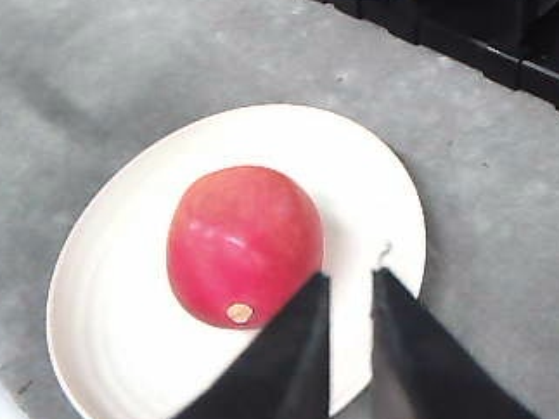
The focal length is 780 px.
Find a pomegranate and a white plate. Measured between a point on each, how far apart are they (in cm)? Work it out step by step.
Pomegranate: at (248, 225), depth ≈ 35.6 cm
White plate: at (132, 355), depth ≈ 39.8 cm
Gap in the image plane ≈ 9.6 cm
Depth gap = 39.8 - 35.6 = 4.2 cm
Total distance = sqrt(gap in the image plane^2 + depth gap^2) = sqrt(9.6^2 + 4.2^2) = 10.5 cm
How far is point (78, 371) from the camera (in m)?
0.387
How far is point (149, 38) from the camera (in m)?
0.571
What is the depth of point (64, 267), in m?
0.425
